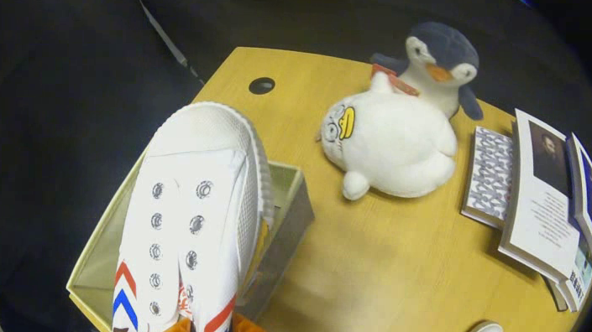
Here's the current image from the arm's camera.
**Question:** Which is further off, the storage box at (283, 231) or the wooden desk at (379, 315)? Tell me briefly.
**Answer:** Looks like the wooden desk.

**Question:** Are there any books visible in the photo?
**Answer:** Yes, there are.

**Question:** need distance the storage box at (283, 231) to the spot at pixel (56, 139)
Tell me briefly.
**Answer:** That's roughly 76.5 cm.

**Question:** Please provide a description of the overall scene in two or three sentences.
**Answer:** A light wooden table stands against a dark floor, with a white lace-up style shoe held above an open box on the left. Two plush toys, one a grey and white penguin and the other white with a yellow beak, rest near the far edge of the table. Several books lie on the right side.

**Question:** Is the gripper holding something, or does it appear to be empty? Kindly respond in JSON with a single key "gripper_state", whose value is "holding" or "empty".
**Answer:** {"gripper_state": "holding"}

